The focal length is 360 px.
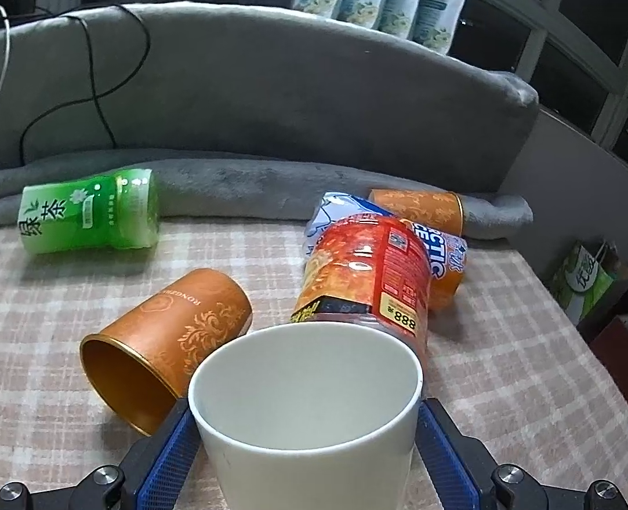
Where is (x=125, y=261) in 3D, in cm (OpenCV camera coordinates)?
(-15.1, 0.1, 26.0)

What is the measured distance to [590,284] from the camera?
20.90 inches

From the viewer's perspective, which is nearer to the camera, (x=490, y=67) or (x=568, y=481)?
(x=568, y=481)

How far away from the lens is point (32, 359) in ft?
0.562

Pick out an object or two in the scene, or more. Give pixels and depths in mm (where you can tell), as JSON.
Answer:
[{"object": "plain white tapered cup", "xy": [309, 446]}, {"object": "grey rolled blanket", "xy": [228, 179], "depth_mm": 312}]

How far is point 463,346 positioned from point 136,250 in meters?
0.280

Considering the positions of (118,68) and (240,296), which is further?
(118,68)

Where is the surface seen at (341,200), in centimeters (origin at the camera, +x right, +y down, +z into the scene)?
(2.0, -4.2, 26.8)

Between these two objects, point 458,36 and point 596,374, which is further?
point 458,36

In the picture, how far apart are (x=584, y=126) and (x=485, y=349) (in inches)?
68.30

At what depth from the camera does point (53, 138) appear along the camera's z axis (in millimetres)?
271

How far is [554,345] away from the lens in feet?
0.955

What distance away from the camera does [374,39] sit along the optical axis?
301 millimetres

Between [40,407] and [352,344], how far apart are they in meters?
0.184

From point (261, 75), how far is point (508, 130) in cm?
30.6

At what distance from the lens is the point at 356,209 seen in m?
0.263

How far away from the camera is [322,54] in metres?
0.300

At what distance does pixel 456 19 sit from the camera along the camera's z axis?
426 mm
